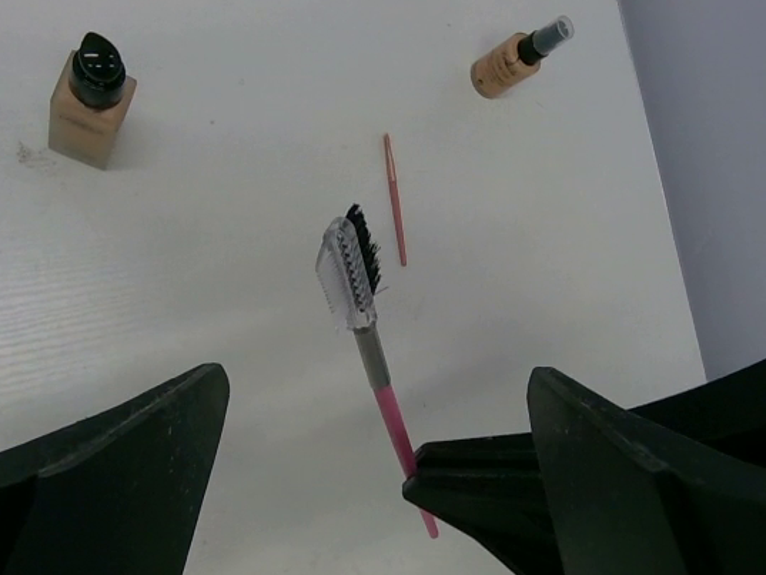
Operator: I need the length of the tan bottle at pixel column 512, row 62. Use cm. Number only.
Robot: 9.4
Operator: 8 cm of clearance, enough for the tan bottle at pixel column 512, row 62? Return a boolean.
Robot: true
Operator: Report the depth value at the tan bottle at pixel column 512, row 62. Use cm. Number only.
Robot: 46.1
